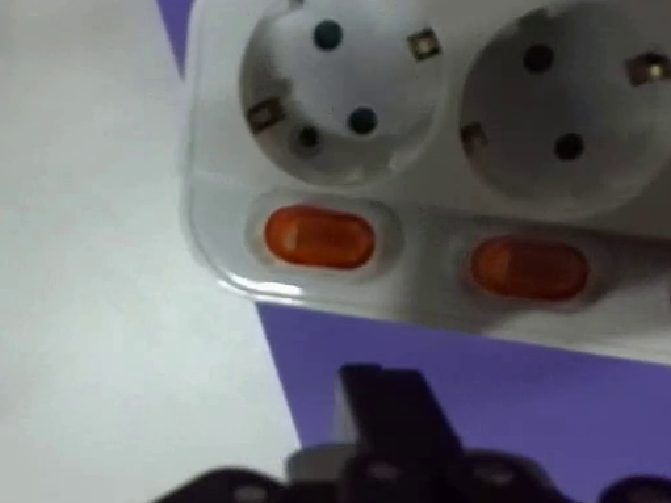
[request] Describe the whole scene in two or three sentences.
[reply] The end of a white power strip fills the upper right, with two round sockets mostly in view and an orange-red switch below each. It lies on a purple surface, with a plain white area on the left. Dark, blurry parts, probably the gripper, show along the bottom edge.
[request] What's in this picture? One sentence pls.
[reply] A close view from above of part of a white power strip with round two-hole sockets and orange-red switches, lying on a purple surface next to a white area.
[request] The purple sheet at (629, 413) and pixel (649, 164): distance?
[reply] 8 centimeters
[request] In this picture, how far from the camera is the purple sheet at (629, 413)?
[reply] 24 centimeters
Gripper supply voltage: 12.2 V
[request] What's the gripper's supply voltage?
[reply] 12.2 V
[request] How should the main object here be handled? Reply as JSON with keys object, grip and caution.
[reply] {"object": "white power strip", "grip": "hold the plastic casing by its outer sides", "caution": "keep metal tips out of the socket holes and avoid pressing the switches by accident"}
